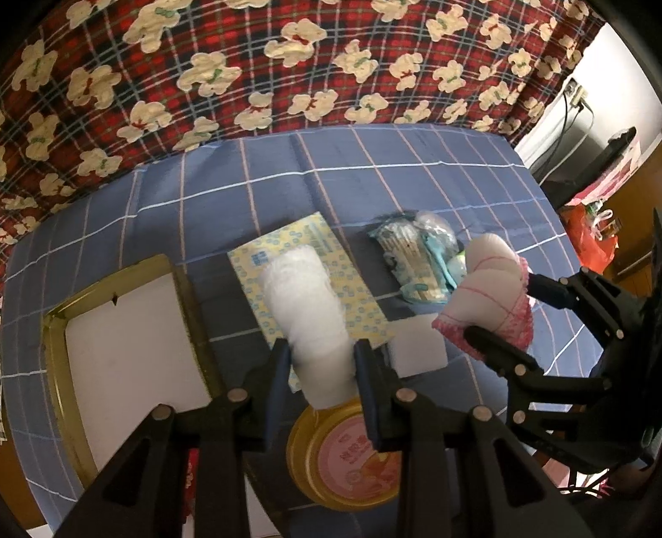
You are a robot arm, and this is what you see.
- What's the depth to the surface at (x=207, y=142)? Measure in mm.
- 327 mm.
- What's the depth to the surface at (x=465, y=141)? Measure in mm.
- 442 mm.
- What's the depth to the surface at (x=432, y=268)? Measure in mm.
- 261 mm.
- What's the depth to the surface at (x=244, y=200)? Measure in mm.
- 294 mm.
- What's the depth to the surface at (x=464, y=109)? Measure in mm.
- 407 mm.
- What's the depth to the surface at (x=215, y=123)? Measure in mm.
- 296 mm.
